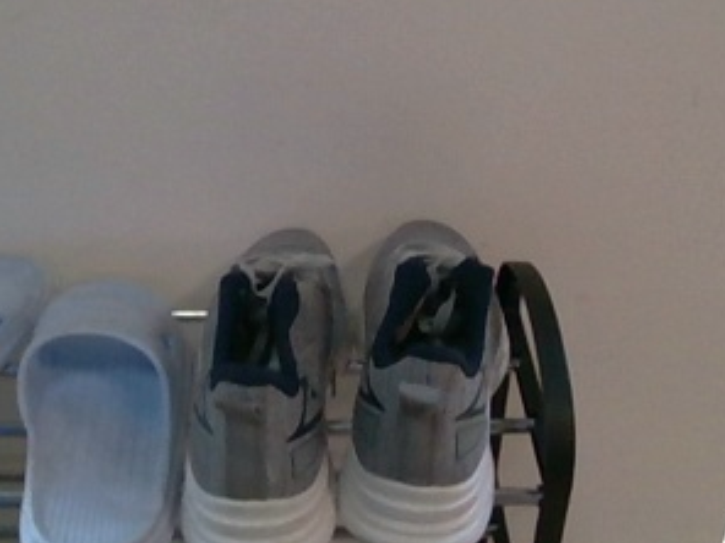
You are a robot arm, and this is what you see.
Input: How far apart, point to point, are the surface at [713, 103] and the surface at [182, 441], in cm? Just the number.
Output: 37.4
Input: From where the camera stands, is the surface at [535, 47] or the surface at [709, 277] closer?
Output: surface at [535, 47]
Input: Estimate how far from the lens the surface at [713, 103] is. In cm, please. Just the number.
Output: 59.7
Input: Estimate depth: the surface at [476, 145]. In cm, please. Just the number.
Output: 60.5
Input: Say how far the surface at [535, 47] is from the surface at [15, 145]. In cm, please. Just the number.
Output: 31.8
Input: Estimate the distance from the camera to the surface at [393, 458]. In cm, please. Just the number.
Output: 50.1
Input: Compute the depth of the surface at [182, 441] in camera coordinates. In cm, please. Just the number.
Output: 55.3
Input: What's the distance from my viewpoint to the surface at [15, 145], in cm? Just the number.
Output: 59.2
